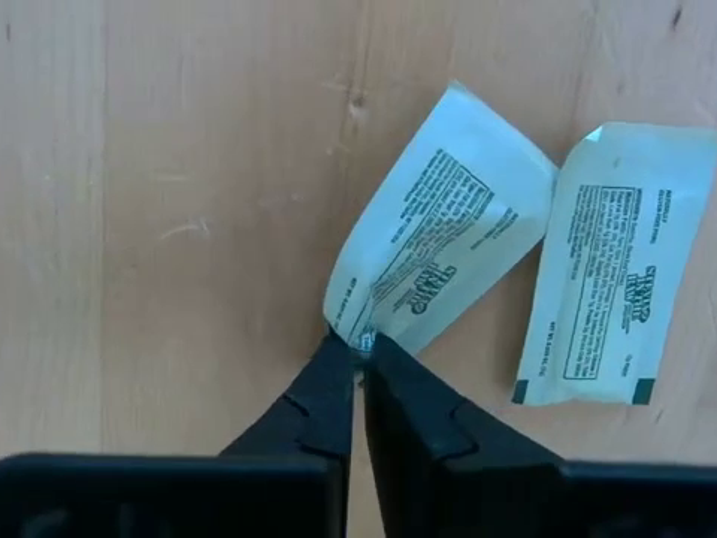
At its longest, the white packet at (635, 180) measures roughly 0.058 m.
